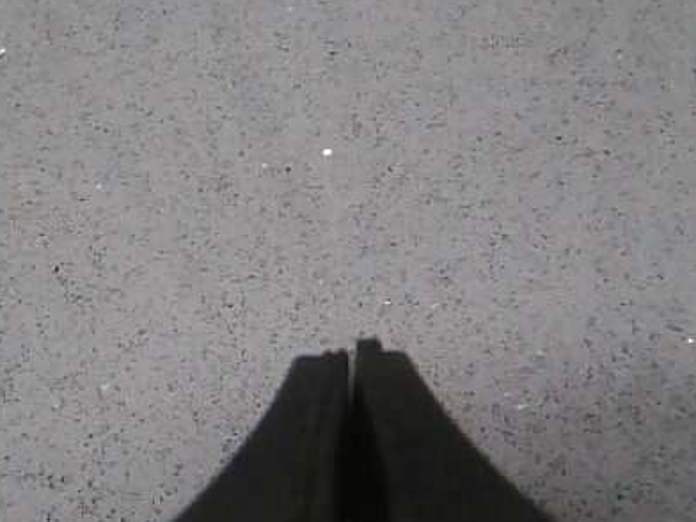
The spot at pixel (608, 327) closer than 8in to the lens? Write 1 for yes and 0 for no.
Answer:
0
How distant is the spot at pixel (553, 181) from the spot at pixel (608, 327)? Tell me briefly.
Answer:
Roughly 3.2in.
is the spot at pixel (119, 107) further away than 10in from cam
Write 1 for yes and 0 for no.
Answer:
1
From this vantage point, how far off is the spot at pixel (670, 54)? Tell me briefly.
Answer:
That's 17.8in.
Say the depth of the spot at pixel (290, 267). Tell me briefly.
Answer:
I'd estimate 17.6in.
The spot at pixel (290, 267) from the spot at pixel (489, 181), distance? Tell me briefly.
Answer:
About 4.4in.
